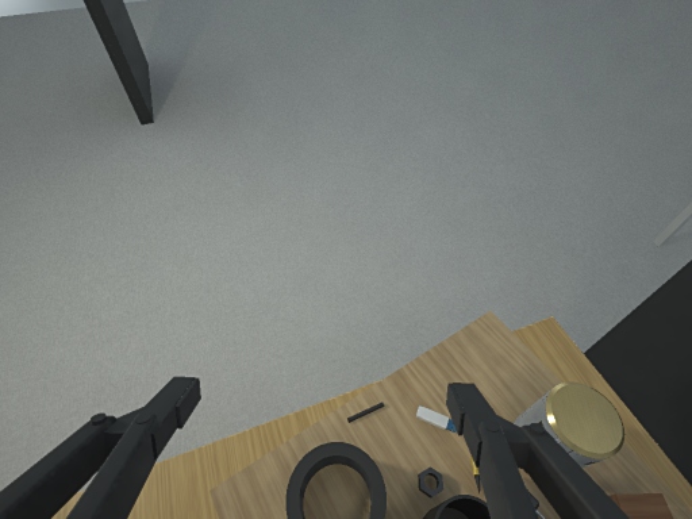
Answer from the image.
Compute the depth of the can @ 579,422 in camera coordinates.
Looking through the camera, the can @ 579,422 is about 0.37 meters away.
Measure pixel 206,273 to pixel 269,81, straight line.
Measured in 3D, the distance from pixel 206,273 to pixel 269,81 is 1.62 meters.
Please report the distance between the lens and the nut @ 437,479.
The camera sees the nut @ 437,479 at a depth of 0.43 meters.
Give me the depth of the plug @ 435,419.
Looking through the camera, the plug @ 435,419 is about 0.47 meters away.
